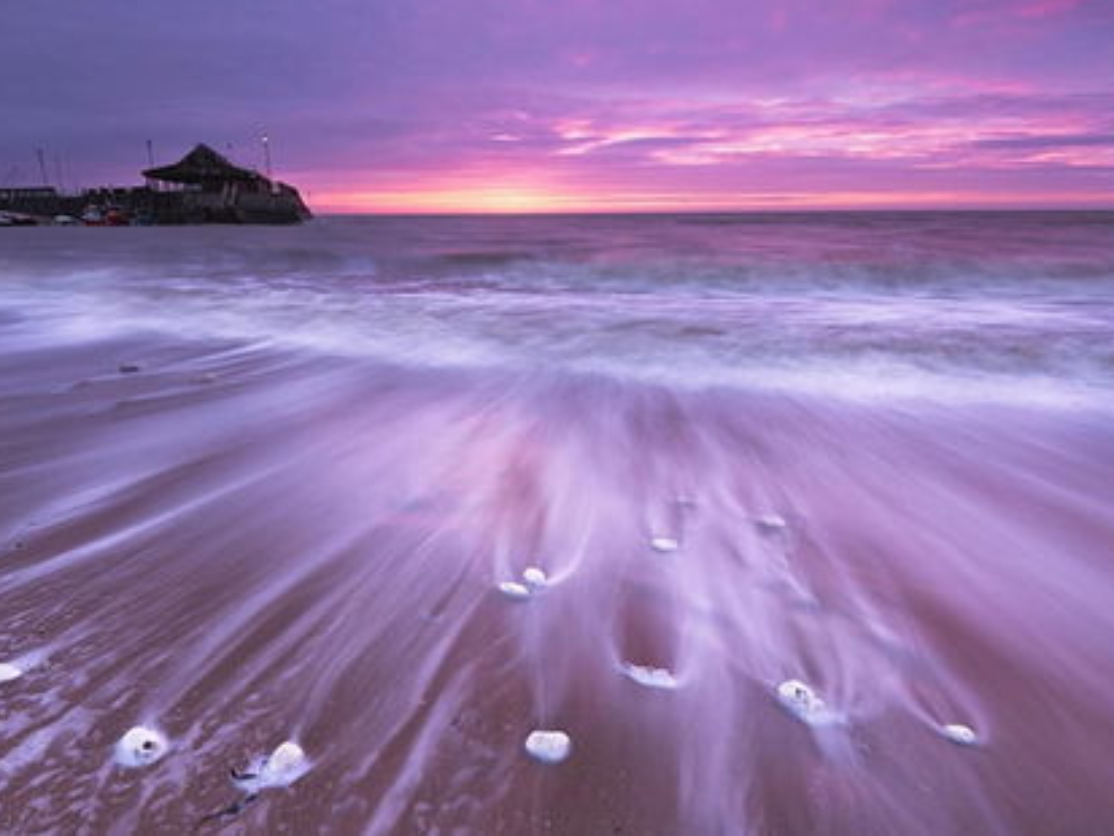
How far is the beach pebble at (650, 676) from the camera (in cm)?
197.6
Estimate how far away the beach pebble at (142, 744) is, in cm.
162.0
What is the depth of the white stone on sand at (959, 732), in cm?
172.4
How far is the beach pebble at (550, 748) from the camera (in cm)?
165.0
